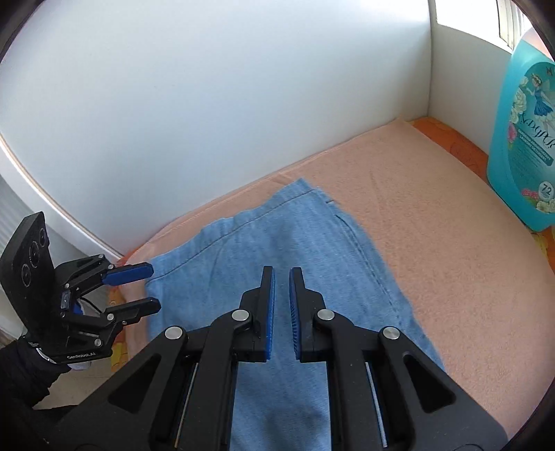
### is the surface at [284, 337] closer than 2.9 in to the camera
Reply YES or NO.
NO.

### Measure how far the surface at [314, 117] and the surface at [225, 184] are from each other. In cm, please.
~15.5 cm.

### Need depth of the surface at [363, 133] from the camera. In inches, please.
~12.1 in.

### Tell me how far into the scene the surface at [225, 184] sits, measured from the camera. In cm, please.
~29.0 cm.

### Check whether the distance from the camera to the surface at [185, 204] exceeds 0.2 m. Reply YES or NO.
YES.

